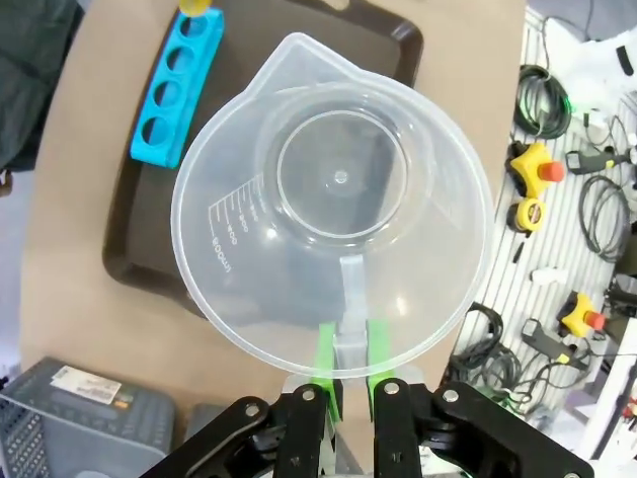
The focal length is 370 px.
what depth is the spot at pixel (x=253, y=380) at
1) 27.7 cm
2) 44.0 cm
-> 2
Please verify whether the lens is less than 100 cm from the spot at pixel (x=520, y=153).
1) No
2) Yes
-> 2
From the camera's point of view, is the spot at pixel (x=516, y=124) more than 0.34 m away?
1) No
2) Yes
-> 2
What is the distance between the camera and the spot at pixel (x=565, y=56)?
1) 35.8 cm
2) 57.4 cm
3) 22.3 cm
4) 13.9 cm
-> 2
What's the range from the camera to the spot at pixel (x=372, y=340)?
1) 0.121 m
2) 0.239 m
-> 1
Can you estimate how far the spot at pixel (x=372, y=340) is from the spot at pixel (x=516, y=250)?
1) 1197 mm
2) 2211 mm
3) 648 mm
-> 3
